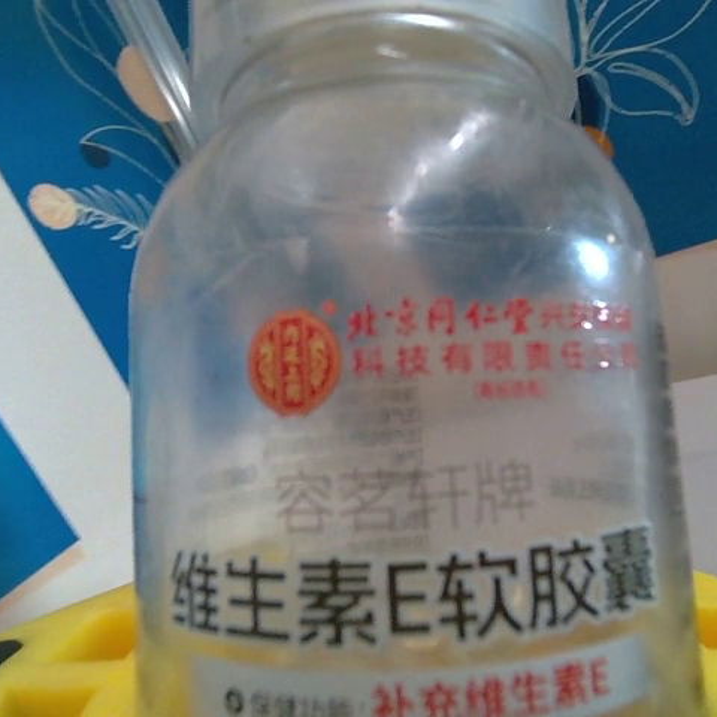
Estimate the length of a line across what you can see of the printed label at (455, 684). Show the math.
True size ≈ 3.8 cm
Edges: (197, 697), (647, 675)
Size in pixels = sqrt((647 - 197)^2 + (697 - 675)^2) = 451 px
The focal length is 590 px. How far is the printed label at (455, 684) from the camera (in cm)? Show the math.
Depth = focal length * true size / size in pixels = 590 * 3.8 / 451 = 5.0 cm
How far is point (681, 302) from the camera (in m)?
0.66
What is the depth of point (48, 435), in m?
0.57
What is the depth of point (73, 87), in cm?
67.1
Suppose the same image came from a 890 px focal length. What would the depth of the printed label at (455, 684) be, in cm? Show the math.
Depth = focal length * true size / size in pixels = 890 * 3.8 / 451 = 7.5 cm
